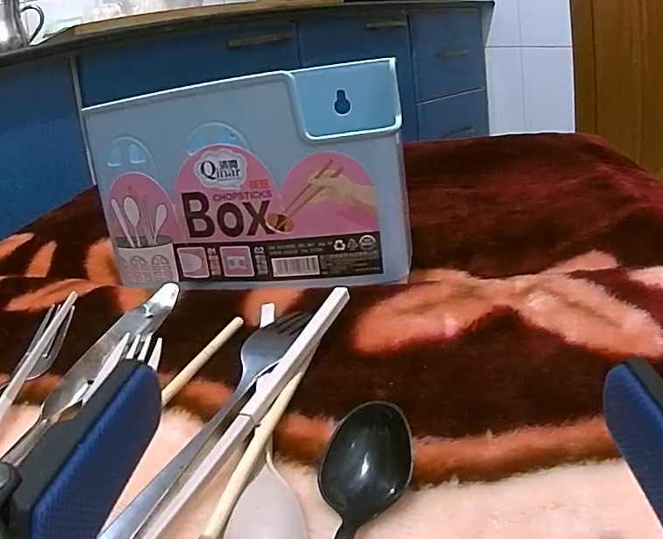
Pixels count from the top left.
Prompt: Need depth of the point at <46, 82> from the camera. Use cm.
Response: 69.0 cm

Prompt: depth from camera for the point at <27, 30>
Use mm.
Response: 971 mm

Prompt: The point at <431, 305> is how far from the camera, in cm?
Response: 25.5 cm

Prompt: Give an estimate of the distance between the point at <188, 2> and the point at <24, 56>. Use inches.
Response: 21.5 in

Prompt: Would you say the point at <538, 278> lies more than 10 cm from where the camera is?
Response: Yes

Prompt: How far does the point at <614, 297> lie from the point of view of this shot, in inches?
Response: 9.1 in

